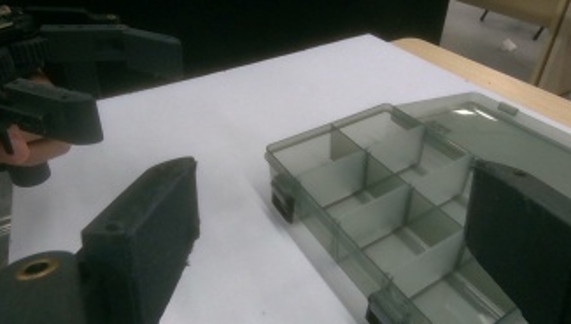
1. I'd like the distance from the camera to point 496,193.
7.6 cm.
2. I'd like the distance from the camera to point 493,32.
246.9 cm.
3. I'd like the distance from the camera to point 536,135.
36.2 cm.
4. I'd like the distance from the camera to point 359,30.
116.5 cm.
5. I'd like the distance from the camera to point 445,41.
237.4 cm.
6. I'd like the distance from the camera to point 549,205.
6.4 cm.
